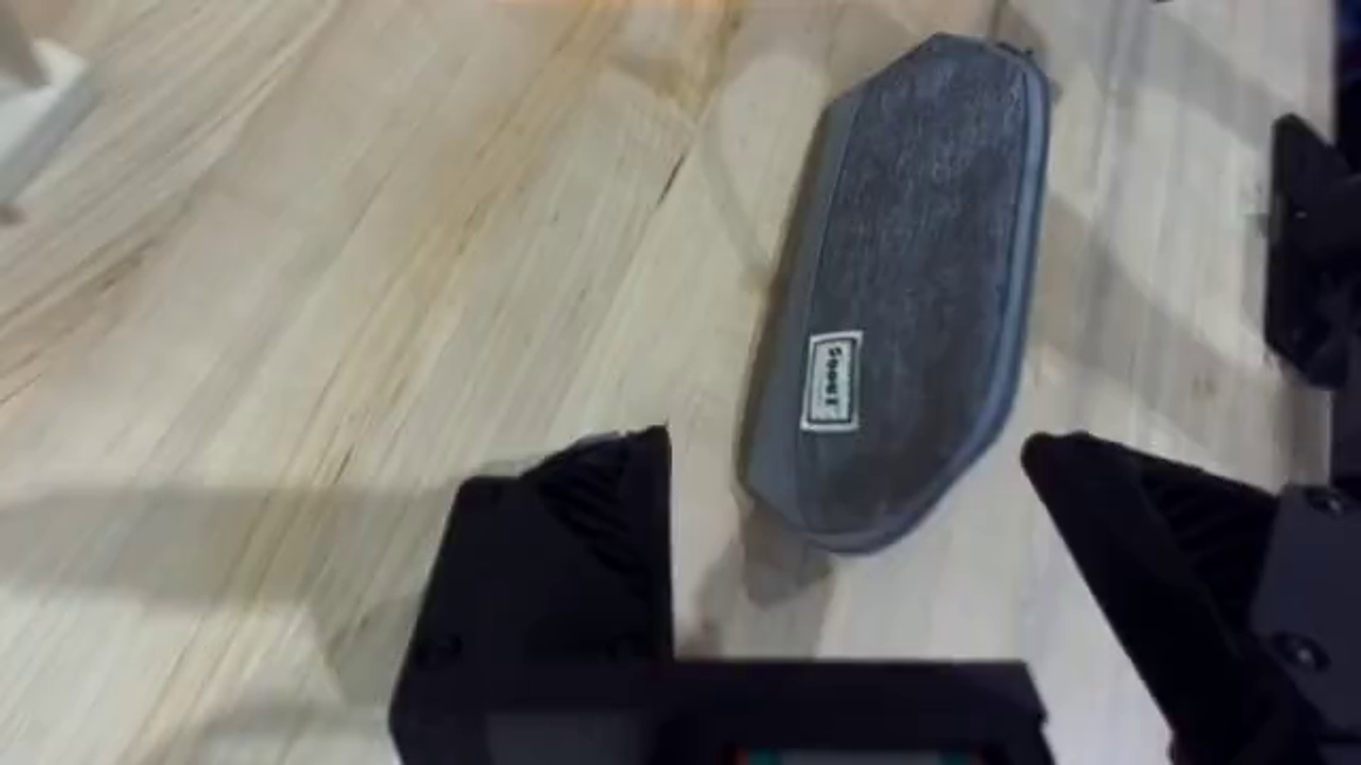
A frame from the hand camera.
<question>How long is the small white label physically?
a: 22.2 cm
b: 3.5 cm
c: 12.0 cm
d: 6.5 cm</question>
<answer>b</answer>
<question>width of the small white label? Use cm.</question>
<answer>1.9 cm</answer>
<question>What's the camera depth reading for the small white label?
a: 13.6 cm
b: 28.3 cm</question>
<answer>b</answer>
